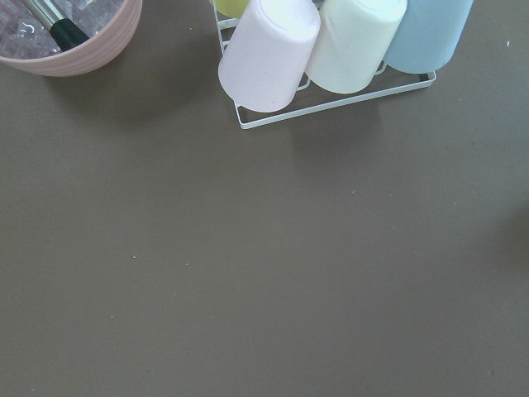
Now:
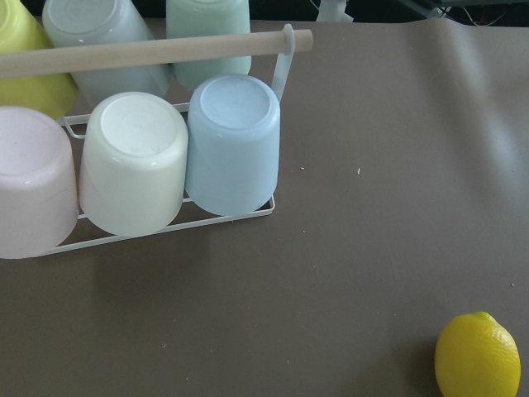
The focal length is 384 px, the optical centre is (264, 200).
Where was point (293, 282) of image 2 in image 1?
[453, 141]
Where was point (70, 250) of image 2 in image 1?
[271, 123]
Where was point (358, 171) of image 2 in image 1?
[507, 44]
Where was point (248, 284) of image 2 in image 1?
[415, 144]
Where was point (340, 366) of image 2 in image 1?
[500, 206]
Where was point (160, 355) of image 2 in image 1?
[351, 198]
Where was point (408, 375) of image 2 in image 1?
out of view
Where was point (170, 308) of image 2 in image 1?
[354, 164]
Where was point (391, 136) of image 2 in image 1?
out of view
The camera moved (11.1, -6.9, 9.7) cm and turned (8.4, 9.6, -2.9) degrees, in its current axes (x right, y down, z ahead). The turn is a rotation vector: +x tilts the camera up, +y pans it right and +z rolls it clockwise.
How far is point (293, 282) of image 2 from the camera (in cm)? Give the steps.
In image 1: (453, 141)
Lens distortion: small
Corrected for the turn = (453, 141) rotated by (-8.4, -9.6, 2.9) degrees = (378, 207)
Parallax in x = 378 - 293 = 85 px
Pixels from centre = 378 - 264 = 114 px
Depth = (focal length * move right - pixels from centre * move ahead) / parallax = (384 * 11.1 - 114 * 9.7) / 85 = (4262.4 - 1105.8) / 85 = 3156.6 / 85 = 37.1 cm
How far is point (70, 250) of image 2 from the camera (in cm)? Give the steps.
In image 1: (271, 123)
Lens distortion: small
Corrected for the turn = (271, 123) rotated by (-8.4, -9.6, 2.9) degrees = (209, 179)
Parallax in x = 209 - 70 = 139 px
Pixels from centre = 209 - 264 = -55 px
Depth = (focal length * move right - pixels from centre * move ahead) / parallax = (384 * 11.1 - (-55) * 9.7) / 139 = (4262.4 - (-533.5)) / 139 = 4795.9 / 139 = 34.5 cm
